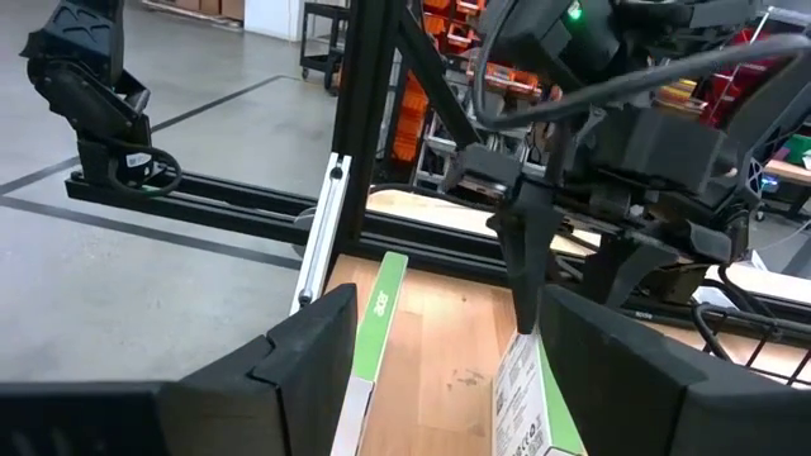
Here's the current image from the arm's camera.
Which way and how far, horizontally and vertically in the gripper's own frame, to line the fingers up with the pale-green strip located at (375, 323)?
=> Left: 2.7 centimetres, then down: 7.3 centimetres
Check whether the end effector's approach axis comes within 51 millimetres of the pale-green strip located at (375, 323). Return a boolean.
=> False
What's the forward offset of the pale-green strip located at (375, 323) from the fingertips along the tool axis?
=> 10.0 centimetres
